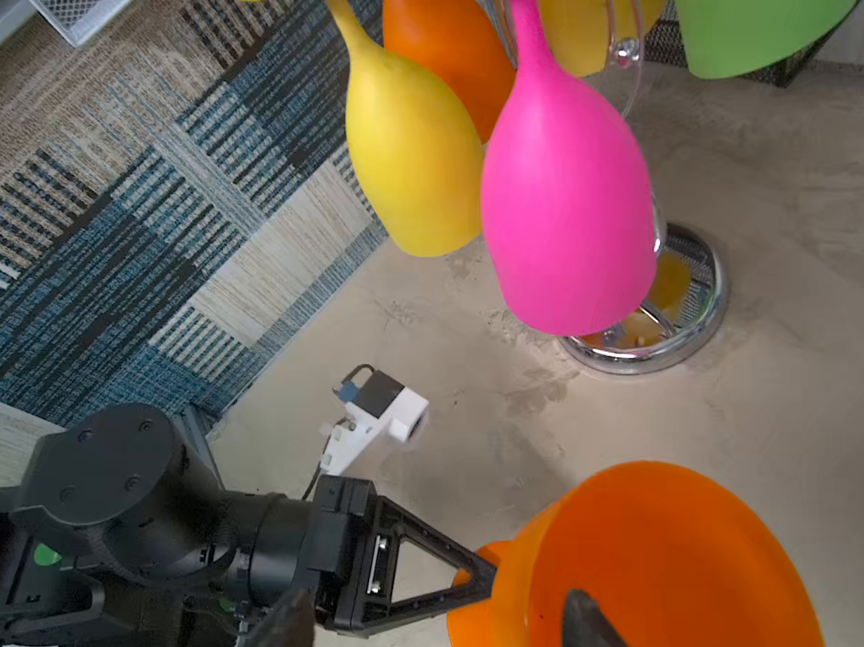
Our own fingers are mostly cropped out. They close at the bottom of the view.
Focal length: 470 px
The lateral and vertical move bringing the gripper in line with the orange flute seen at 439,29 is 0.0 inches to the right and 5.0 inches up.
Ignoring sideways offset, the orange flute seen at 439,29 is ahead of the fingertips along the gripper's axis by 12.1 inches.
